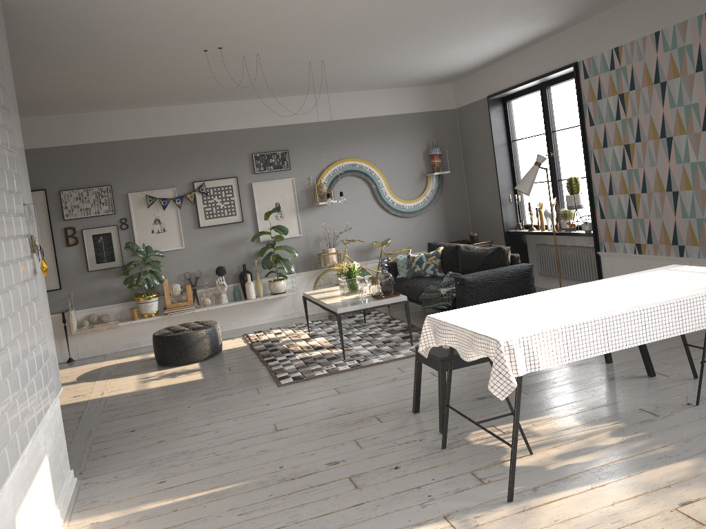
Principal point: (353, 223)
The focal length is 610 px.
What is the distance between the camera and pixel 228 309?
8.07 m

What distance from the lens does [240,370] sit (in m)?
5.95

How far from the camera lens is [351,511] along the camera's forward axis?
9.83 feet

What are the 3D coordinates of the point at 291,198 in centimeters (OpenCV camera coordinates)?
(-84, -33, 830)

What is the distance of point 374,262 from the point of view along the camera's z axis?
28.5 ft

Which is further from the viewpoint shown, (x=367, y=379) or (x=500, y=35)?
(x=500, y=35)

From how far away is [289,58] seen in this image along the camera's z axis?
242 inches

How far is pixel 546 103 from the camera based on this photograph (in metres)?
7.35

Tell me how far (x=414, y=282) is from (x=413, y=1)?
142 inches

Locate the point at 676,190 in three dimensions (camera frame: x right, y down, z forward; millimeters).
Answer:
(2893, -290, 5463)

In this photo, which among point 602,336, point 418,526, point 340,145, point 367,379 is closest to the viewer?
point 418,526

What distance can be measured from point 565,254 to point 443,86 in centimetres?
315

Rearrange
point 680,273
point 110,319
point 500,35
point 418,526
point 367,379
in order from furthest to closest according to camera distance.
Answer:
point 110,319, point 500,35, point 367,379, point 680,273, point 418,526

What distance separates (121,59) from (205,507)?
3.85 m

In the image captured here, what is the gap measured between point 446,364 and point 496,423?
49cm

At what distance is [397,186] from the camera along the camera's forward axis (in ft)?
28.9

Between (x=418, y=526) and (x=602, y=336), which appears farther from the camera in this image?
(x=602, y=336)

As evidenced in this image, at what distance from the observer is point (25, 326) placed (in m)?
3.08

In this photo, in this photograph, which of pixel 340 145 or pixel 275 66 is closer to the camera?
pixel 275 66

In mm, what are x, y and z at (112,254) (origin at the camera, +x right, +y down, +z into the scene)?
(-3000, 396, 7616)

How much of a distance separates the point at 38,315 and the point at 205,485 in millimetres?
1349

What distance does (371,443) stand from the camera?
377 cm

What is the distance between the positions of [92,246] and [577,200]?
5790mm
